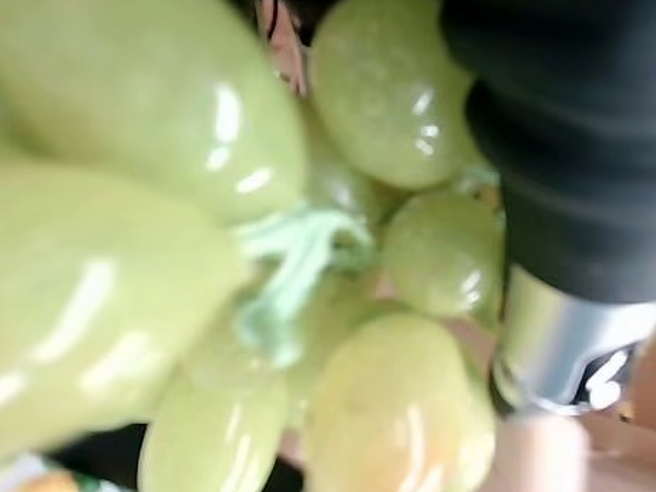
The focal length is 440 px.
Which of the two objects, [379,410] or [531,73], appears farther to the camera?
[379,410]

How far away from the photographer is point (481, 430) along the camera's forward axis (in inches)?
3.74

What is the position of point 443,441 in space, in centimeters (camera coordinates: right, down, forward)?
(2.3, 3.9, 8.6)

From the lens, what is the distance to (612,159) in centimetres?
5.7

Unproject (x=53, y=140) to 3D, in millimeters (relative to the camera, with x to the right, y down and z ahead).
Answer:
(-40, -15, 73)

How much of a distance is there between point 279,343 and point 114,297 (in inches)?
1.46

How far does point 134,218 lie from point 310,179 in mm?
35

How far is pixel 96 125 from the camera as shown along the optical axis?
0.231 ft

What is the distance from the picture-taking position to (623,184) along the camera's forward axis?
0.189ft

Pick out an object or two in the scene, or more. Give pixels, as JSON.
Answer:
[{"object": "green grapes", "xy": [134, 182]}]

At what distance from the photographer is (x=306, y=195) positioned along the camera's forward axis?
93 millimetres

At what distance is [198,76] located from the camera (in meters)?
0.071

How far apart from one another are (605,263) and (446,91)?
0.133 ft

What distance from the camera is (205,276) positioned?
77 mm

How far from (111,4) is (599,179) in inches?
2.85

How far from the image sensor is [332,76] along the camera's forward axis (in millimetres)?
87
